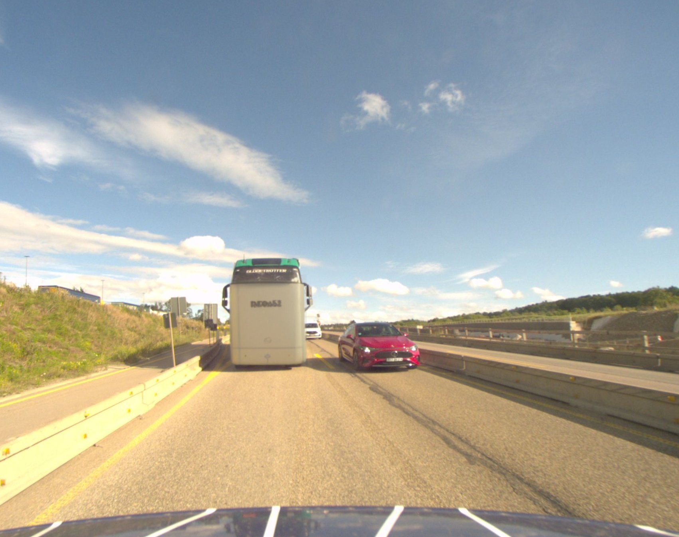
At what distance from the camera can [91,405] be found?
22.0ft

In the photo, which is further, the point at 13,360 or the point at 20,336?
the point at 20,336

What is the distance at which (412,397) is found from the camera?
768cm

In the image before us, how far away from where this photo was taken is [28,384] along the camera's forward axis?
8.01m

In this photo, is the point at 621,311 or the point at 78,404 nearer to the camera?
the point at 78,404

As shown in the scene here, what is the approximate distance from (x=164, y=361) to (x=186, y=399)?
9.28 m

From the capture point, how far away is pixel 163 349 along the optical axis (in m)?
20.2

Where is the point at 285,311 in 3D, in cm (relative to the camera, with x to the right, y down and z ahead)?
(-188, 140, 1184)

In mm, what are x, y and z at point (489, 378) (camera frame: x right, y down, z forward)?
(3380, 2598, 8953)

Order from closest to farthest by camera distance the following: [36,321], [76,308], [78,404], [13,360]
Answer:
[78,404] → [13,360] → [36,321] → [76,308]

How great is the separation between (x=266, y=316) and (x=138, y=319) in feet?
83.8

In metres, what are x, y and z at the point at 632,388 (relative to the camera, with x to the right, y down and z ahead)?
(6.43, 2.76, 9.17)

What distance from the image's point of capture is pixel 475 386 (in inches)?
351

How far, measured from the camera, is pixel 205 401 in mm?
7151

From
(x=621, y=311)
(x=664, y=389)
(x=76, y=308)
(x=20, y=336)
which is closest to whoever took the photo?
(x=664, y=389)

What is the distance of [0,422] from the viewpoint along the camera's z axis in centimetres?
533

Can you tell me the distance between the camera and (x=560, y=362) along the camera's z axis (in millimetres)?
15685

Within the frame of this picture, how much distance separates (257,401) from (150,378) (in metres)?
5.30

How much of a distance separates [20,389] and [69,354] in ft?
27.1

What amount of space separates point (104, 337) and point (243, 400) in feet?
61.7

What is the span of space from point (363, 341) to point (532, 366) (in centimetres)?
582

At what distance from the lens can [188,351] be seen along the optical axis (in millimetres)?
21120

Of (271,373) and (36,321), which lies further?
(36,321)
